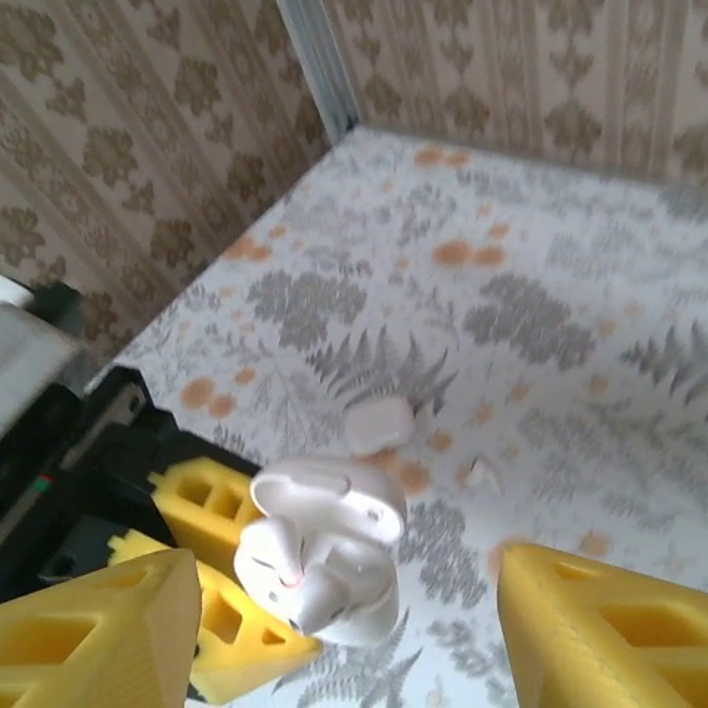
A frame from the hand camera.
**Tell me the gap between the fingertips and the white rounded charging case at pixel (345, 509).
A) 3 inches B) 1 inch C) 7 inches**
A

